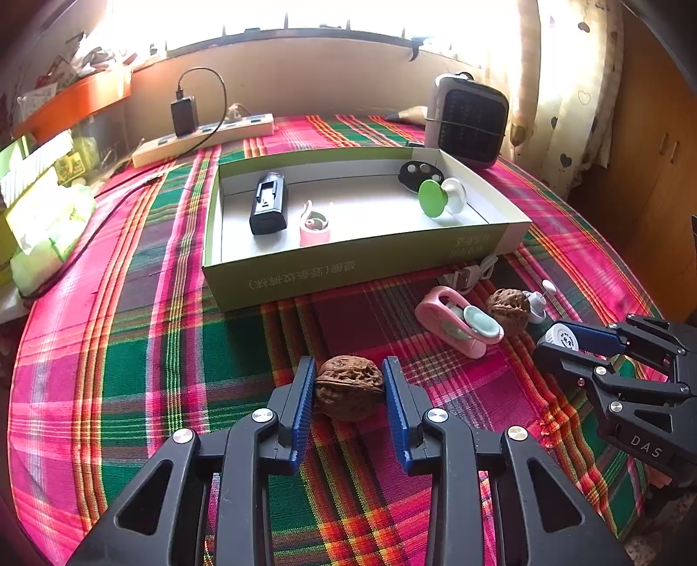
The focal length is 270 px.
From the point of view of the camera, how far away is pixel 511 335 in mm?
148

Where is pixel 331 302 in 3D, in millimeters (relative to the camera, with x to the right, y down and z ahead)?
(-10, 3, 155)

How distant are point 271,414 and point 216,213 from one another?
15.4cm

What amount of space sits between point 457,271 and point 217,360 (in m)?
0.14

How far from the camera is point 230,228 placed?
0.19 metres

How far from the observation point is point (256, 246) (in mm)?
179

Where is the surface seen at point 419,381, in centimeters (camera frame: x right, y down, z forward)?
(3.6, 4.3, 12.7)

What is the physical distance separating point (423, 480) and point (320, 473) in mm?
45

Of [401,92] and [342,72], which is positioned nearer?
[342,72]

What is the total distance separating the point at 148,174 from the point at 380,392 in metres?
0.41

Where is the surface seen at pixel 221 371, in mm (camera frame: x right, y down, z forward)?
(-64, 38, 122)

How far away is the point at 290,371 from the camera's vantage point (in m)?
0.13

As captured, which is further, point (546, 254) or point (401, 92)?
point (401, 92)

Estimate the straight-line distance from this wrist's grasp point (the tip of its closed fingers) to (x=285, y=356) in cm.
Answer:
3.2

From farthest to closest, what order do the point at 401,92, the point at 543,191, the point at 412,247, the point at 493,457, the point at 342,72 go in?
the point at 401,92
the point at 342,72
the point at 543,191
the point at 412,247
the point at 493,457

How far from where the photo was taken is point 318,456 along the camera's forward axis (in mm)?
101

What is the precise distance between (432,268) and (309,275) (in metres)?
0.09

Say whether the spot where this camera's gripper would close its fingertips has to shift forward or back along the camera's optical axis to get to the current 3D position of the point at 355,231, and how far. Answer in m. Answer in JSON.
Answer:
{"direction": "forward", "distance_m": 0.067}

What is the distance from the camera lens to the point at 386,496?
3.54 inches

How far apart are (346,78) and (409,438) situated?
0.67m

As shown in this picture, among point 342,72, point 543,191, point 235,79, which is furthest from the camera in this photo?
point 342,72

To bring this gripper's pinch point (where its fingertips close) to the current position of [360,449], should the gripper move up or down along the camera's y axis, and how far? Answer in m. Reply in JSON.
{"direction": "down", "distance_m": 0.032}

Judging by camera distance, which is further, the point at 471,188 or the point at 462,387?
the point at 471,188

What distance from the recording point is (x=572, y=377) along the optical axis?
0.10 m

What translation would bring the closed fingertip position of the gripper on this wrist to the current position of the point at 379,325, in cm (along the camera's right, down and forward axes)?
(1.7, -1.8, 1.7)

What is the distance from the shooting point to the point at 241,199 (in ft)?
0.72

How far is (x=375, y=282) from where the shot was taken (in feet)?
0.55
